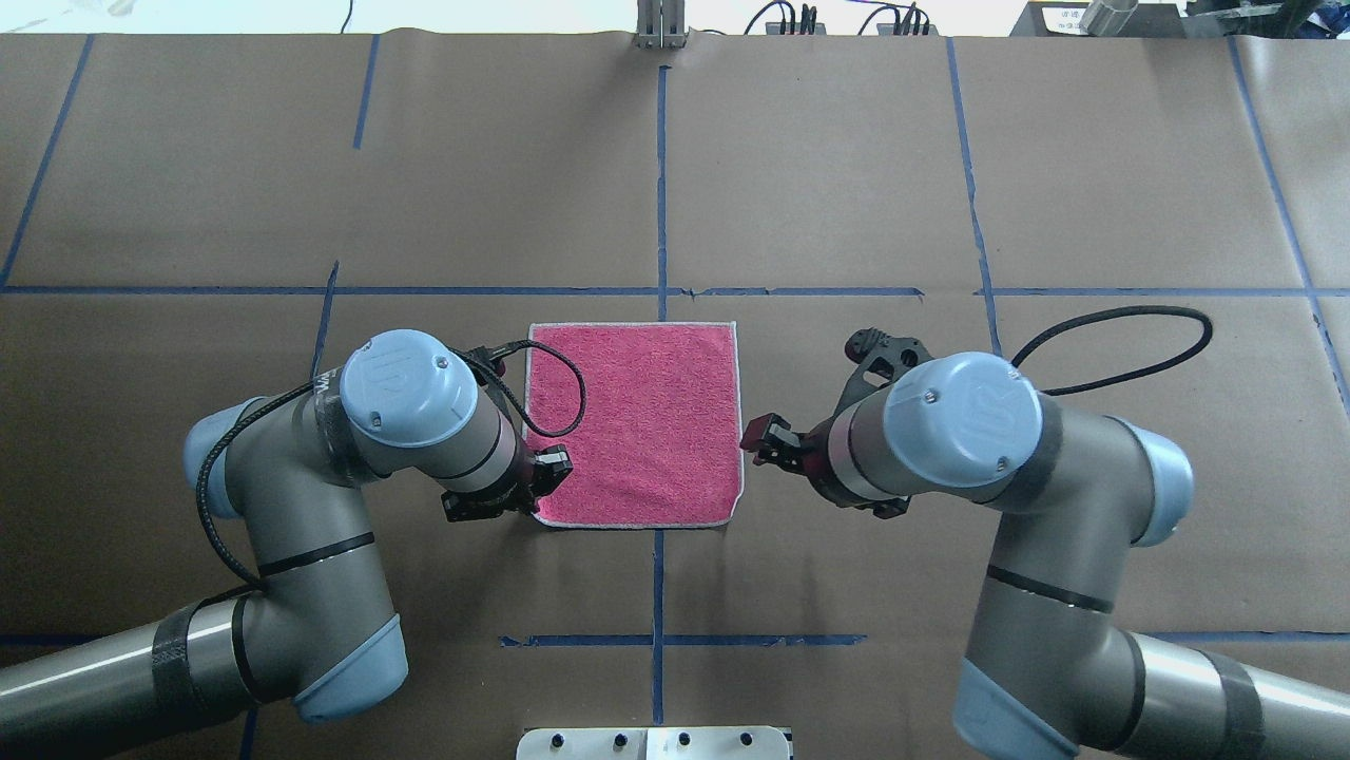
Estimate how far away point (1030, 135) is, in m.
0.98
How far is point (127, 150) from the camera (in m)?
0.97
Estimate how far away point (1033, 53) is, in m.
1.03
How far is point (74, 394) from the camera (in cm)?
84.2
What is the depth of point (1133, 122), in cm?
98.6
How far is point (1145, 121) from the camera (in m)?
0.99
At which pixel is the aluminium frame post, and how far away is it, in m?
(660, 24), 0.992 m
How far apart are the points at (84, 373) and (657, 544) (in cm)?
69.1
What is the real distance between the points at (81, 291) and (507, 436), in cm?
67.5
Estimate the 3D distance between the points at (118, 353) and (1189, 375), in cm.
124.7
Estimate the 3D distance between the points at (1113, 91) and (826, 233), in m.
0.47
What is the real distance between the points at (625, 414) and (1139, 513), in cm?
52.0
